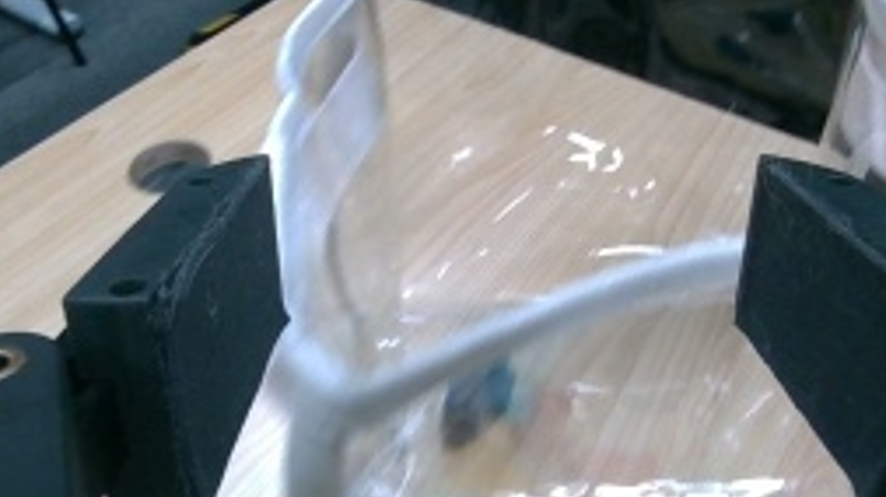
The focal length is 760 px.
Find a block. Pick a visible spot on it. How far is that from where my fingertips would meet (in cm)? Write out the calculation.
Where the fingertips would meet: at (502, 205), depth ≈ 10.8 cm
Block: at (481, 400), depth ≈ 35.7 cm
Ahead = object depth − fingertip depth = 35.7 − 10.8 = 24.9 cm
Right of the fingertips ≈ 0.1 cm
Down from the fingertips ≈ 8.0 cm
Straight-line distance = √(ahead² + right² + down²) = √(24.9² + 0.1² + 8.0²) = 26.2 cm
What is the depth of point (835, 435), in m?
0.09
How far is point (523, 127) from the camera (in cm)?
50.0
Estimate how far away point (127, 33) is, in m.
1.78
